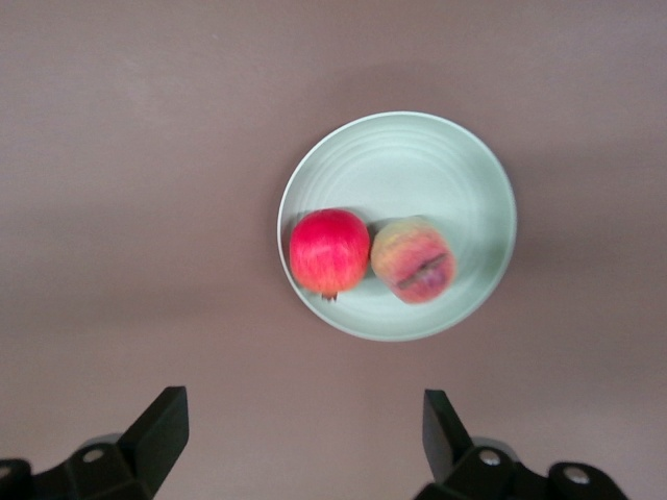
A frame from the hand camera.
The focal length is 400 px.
Does reaching the green plate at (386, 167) mean moving the hand left or right? Right!
For the TCP to reach the fruit at (329, 242), what translation is needed in the TCP frame in mm? Estimate: 7 millimetres right, 46 millimetres up and 191 millimetres forward.
How much higher or lower than the tool line is the green plate, as seen by the wrist camera in mm? 114 millimetres up in the wrist view.
